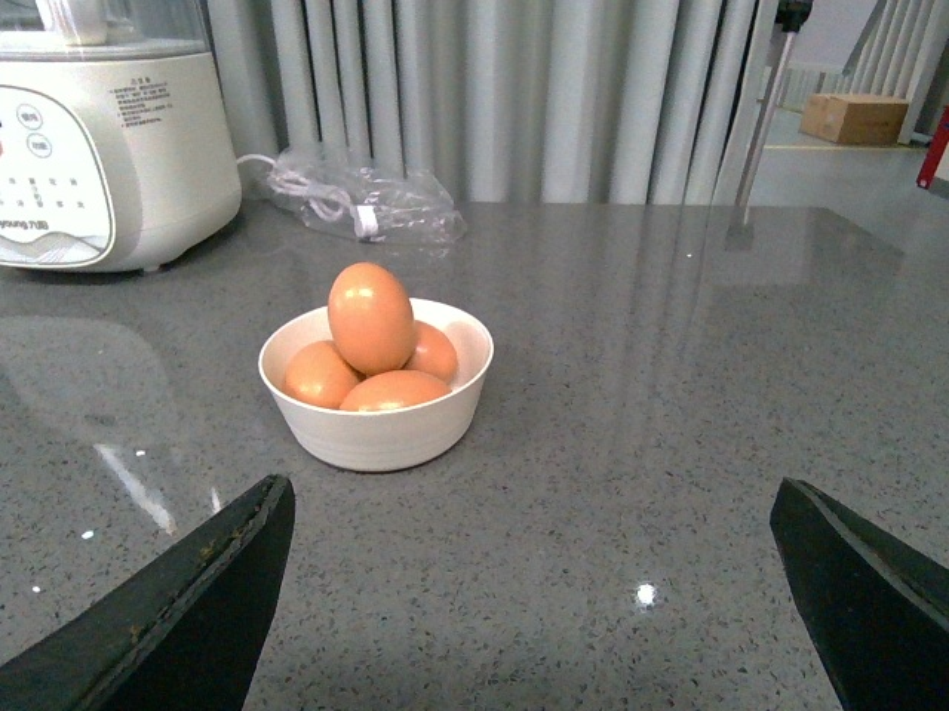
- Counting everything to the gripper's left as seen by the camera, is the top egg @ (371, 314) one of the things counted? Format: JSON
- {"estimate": "yes"}
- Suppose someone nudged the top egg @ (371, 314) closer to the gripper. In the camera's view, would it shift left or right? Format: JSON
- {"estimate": "right"}
